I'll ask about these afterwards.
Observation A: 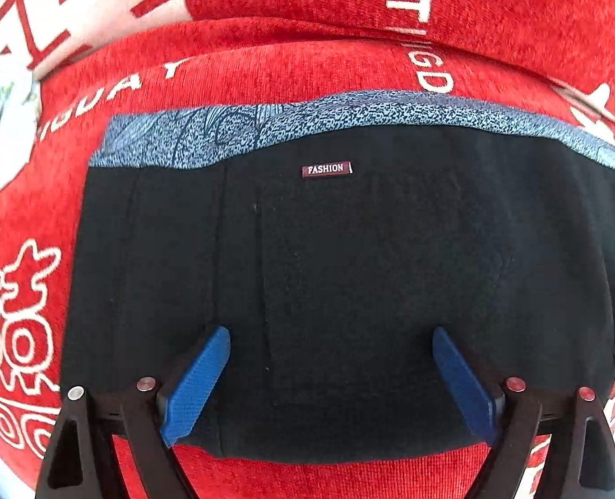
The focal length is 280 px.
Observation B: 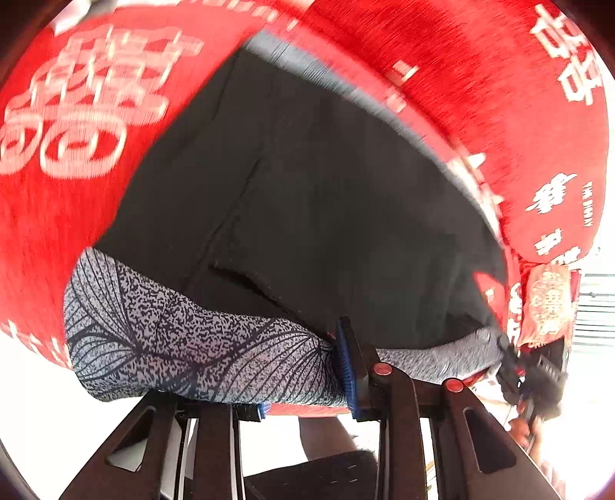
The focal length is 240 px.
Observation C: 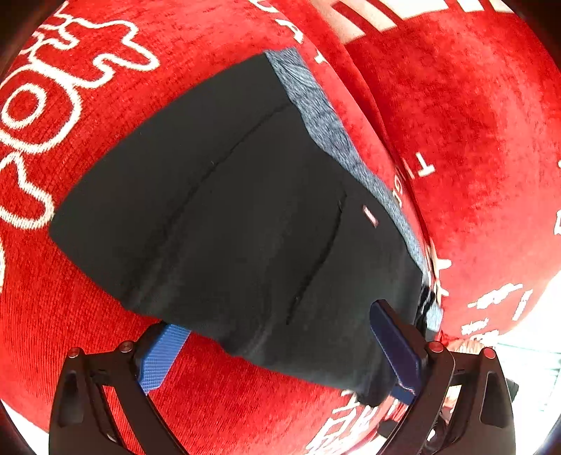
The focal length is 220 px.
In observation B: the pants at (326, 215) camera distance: 179 millimetres
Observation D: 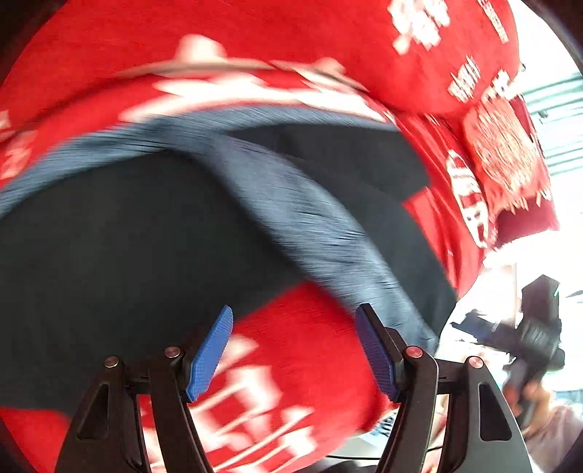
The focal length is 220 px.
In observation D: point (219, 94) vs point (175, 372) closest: Point (175, 372)
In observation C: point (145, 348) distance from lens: 62 millimetres
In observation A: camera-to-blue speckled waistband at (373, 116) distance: 145 millimetres
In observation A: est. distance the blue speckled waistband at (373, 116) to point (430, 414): 160 millimetres
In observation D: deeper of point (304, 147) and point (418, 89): Point (418, 89)
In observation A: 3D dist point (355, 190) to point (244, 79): 113 millimetres
